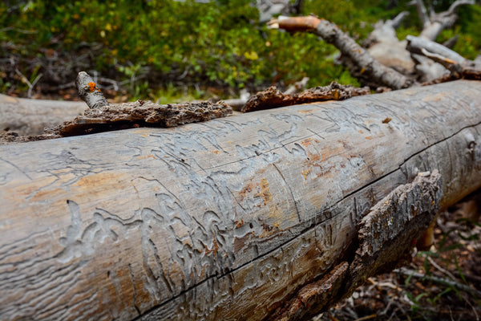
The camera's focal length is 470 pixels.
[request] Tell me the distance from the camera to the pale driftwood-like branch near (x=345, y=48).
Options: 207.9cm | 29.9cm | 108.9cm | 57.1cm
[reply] 108.9cm
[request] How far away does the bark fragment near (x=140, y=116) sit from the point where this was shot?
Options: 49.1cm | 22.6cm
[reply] 49.1cm
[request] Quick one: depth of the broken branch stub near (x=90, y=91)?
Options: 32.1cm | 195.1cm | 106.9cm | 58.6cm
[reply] 58.6cm
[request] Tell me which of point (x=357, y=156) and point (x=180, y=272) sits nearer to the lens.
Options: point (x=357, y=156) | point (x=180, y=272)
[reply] point (x=180, y=272)
